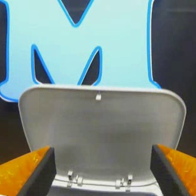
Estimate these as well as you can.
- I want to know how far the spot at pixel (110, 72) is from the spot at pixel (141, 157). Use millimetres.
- 208 mm
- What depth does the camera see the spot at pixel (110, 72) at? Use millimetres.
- 395 mm
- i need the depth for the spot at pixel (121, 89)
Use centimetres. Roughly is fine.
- 20 cm
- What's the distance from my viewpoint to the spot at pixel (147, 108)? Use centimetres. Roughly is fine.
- 21 cm
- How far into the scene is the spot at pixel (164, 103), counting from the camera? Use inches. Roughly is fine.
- 8 in
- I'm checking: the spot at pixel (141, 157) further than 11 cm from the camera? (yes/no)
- Yes
